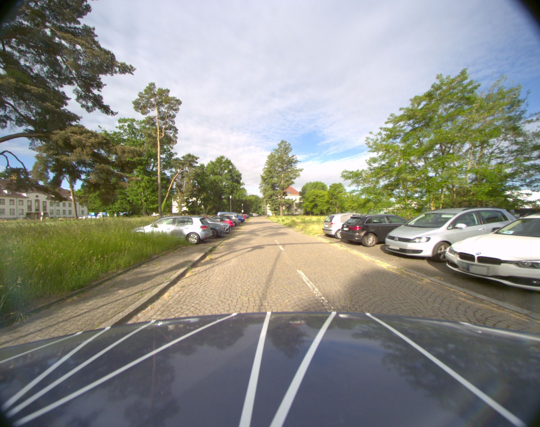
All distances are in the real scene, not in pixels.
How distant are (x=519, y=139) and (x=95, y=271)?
2330cm

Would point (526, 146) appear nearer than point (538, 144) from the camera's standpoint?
Yes

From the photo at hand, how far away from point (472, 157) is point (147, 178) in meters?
57.7

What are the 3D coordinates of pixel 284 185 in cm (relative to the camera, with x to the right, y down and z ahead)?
(544, -1013, 7016)

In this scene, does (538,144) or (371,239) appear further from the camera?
(538,144)

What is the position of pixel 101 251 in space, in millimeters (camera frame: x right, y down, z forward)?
(-4340, 971, 4926)

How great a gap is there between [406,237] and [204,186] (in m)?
70.3

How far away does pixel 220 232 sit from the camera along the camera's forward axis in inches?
492

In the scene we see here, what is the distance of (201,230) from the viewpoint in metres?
9.81

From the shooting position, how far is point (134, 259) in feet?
18.2

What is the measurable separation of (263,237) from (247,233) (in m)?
3.66

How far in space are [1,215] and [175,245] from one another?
381ft

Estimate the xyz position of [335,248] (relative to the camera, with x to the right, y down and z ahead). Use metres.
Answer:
(3.30, 1.76, 9.73)

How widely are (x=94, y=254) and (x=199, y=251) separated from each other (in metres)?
3.68

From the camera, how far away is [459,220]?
6054 mm

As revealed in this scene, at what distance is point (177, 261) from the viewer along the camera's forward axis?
656cm

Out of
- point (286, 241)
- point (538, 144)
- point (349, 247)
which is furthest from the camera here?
point (538, 144)

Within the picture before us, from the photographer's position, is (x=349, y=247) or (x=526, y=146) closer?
(x=349, y=247)

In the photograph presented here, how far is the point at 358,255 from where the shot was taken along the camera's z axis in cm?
795

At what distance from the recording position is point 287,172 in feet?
243

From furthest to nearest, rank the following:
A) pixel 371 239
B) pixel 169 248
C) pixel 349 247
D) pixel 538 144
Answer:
pixel 538 144, pixel 349 247, pixel 371 239, pixel 169 248

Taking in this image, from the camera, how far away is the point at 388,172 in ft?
48.8

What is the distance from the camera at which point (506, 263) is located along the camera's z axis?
358 cm
